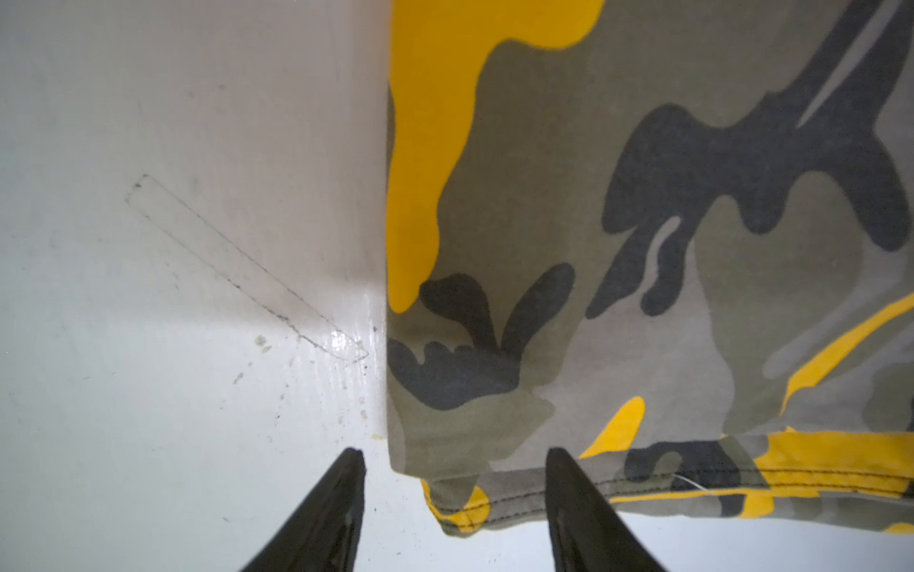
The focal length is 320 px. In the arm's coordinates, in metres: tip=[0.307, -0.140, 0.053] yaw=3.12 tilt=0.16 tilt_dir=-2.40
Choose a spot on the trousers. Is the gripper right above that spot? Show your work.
Trousers: at (643, 248)
Spot straight below the gripper: (443, 403)
Gap right in the picture ≈ 0.057 m
Gap up in the picture ≈ 0.057 m
Picture right, in the arm's axes = (cos(yaw), sin(yaw)) = (cos(3.12), sin(3.12)) = (-1.000, 0.022)
Picture up, in the arm's axes = (-sin(yaw), cos(yaw)) = (-0.022, -1.000)
Move = gap right · picture right + gap up · picture up = 0.057 · (-1.000, 0.022) + 0.057 · (-0.022, -1.000) = (-0.058, -0.056) m
Target = tip + move = (0.307, -0.140) + (-0.058, -0.056) = (0.249, -0.196) m
Length of the move = √((-0.058)² + (-0.056)²) = 0.081 m
Lined up (within 0.02 m)? 0.081 ≥ 0.02, so no
